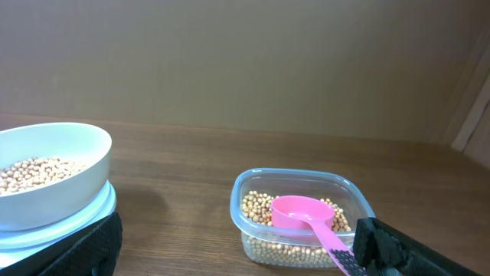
1. Determine the axial distance between the fingertips and the bowl at x=77, y=142. Use centimetres. Round it.
25
2. From the tips of the fingers, how far forward along the approach axis is the scoop at x=300, y=211? Use centimetres. Round it.
18
3. By how much, and which way, is the scoop at x=300, y=211 off to the side of the gripper? Use centimetres. Round it.
7 right
4. What is the lateral distance, with direction, from the gripper tips to the bowl at x=77, y=142? Use centimetres. Round it.
24 left
